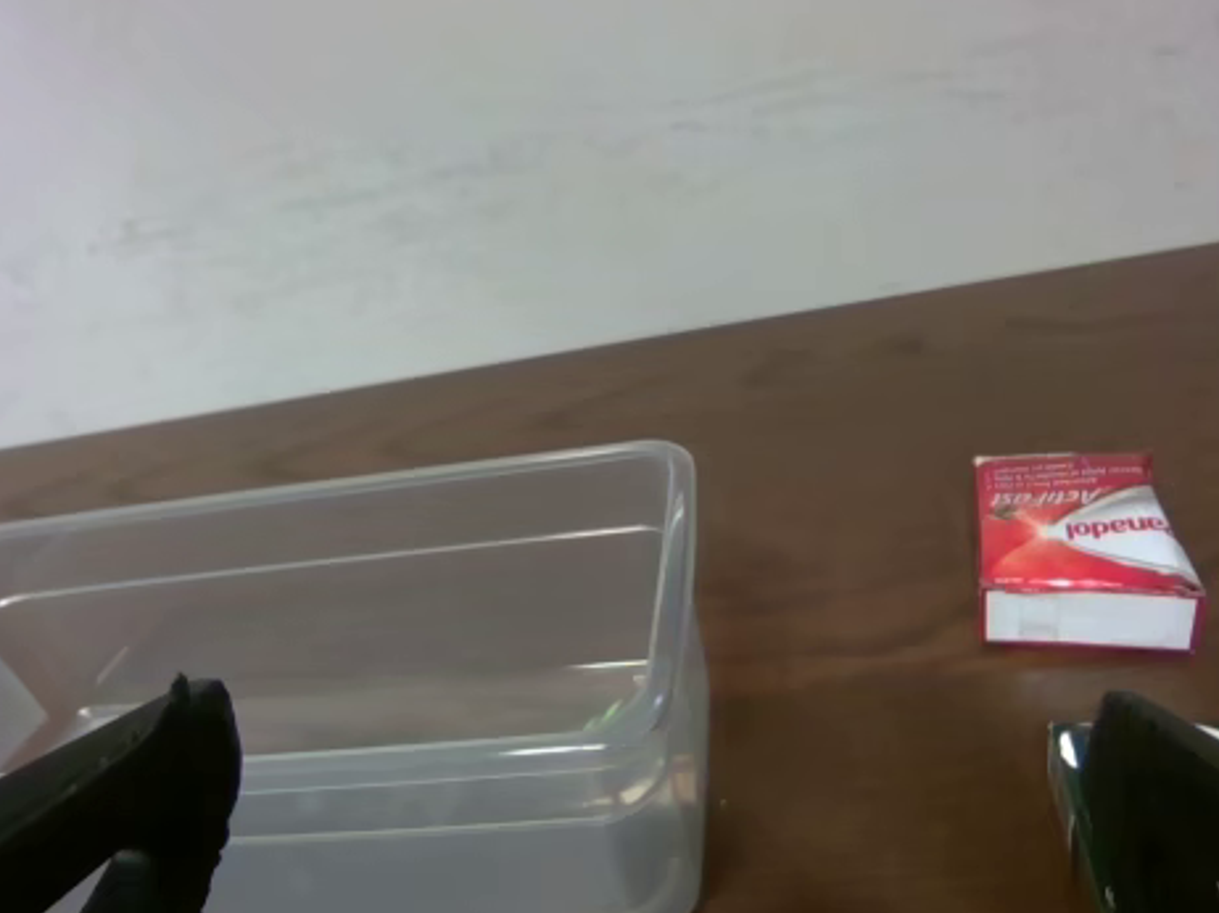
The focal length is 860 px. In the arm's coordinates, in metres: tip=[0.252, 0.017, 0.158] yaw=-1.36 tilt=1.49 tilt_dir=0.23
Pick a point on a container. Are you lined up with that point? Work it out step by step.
Container: pixel (436, 616)
Going straight down, the gripper lands: below the image
Offset right in the image: about -0.120 m
Offset up in the image: about 0.192 m
Image right, in the arm's axes = (cos(yaw), sin(yaw)) = (cos(-1.36), sin(-1.36)) = (0.209, -0.978)
Image up, in the arm's axes = (-sin(yaw), cos(yaw)) = (0.978, 0.209)
Move = offset right * image right + offset up * image up = -0.120 * (0.209, -0.978) + 0.192 * (0.978, 0.209) = (0.163, 0.157) m
New position = tip + move = (0.252, 0.017) + (0.163, 0.157) = (0.415, 0.174) m
Distance to move = sqrt(0.163^2 + 0.157^2) = 0.226 m
Lined up (within 0.02 m)? 0.226 >= 0.02, so no
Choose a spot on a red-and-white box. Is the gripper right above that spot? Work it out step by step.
Red-and-white box: pixel (1085, 573)
Going straight down, the gripper lands: below the image
Offset right in the image: about 0.116 m
Offset up in the image: about 0.171 m
Image right, in the arm's axes = (cos(yaw), sin(yaw)) = (cos(-1.36), sin(-1.36)) = (0.209, -0.978)
Image up, in the arm's axes = (-sin(yaw), cos(yaw)) = (0.978, 0.209)
Move = offset right * image right + offset up * image up = 0.116 * (0.209, -0.978) + 0.171 * (0.978, 0.209) = (0.191, -0.078) m
New position = tip + move = (0.252, 0.017) + (0.191, -0.078) = (0.443, -0.061) m
Distance to move = sqrt(0.191^2 + (-0.078)^2) = 0.206 m
Lined up (within 0.02 m)? 0.206 >= 0.02, so no
